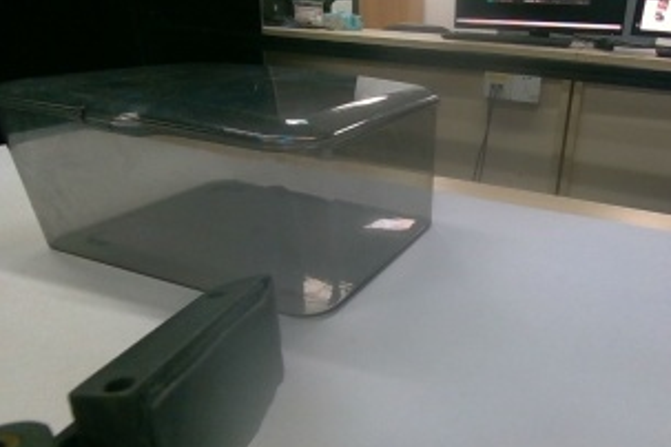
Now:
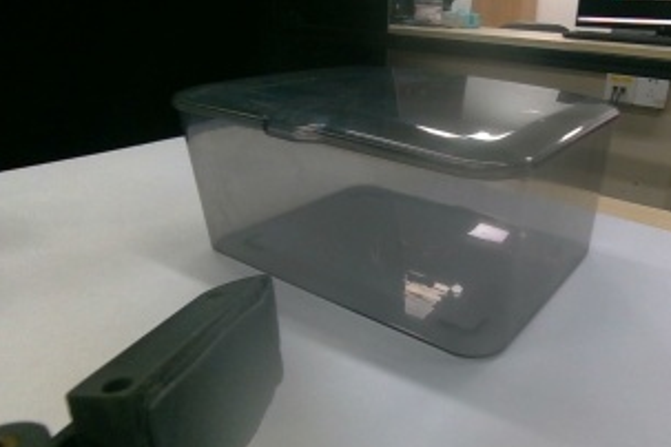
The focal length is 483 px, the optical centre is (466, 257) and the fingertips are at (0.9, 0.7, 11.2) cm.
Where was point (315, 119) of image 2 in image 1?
[134, 107]
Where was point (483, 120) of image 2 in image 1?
[298, 102]
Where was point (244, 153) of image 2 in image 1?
[70, 146]
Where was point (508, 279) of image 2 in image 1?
[333, 245]
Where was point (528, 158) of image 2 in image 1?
[335, 132]
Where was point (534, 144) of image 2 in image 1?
[343, 121]
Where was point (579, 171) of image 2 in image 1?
[408, 153]
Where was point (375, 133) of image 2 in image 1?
[190, 118]
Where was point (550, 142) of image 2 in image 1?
[360, 119]
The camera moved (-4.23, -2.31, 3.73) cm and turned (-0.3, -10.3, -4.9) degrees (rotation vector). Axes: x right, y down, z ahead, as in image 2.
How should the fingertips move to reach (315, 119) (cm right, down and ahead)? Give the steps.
Same point in image 1: (134, 107)
Lens distortion: small
With the camera's turn undone = (134, 107) rotated by (0.3, 10.3, 4.9) degrees = (261, 97)
Disparity in x = 261 - 315 = -54 px
Pixels from centre = 261 - 466 = -205 px
Depth = (focal length * move right - pixels from centre * move ahead) / disparity = (483 * (-4.23) - (-205) * 3.73) / (-54) = (-2043.09 - (-764.65)) / (-54) = -1278.44 / (-54) = 23.7 cm
Right of the camera = (x - centre x) * depth / focal length = (315 - 466) * 23.7 / 483 = -7.4 cm
Down from the camera = (y - centre y) * depth / focal length = (119 - 257) * 23.7 / 483 = -6.8 cm
Offset = (right, down, depth) - fingertips = (-7.4, -6.8, 23.7) - (0.9, 0.7, 11.2) = (-8.3, -7.5, 12.5) cm
Between the fingers? no
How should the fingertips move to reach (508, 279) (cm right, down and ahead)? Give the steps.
Same point in image 1: (333, 245)
Lens distortion: small
With the camera's turn undone = (333, 245) rotated by (0.3, 10.3, 4.9) degrees = (424, 236)
Disparity in x = 424 - 508 = -84 px
Pixels from centre = 424 - 466 = -42 px
Depth = (focal length * move right - pixels from centre * move ahead) / disparity = (483 * (-4.23) - (-42) * 3.73) / (-84) = (-2043.09 - (-156.66)) / (-84) = -1886.43 / (-84) = 22.5 cm
Right of the camera = (x - centre x) * depth / focal length = (508 - 466) * 22.5 / 483 = 2.0 cm
Down from the camera = (y - centre y) * depth / focal length = (279 - 257) * 22.5 / 483 = 1.0 cm
Offset = (right, down, depth) - fingertips = (2.0, 1.0, 22.5) - (0.9, 0.7, 11.2) = (1.1, 0.3, 11.3) cm
Between the fingers? no
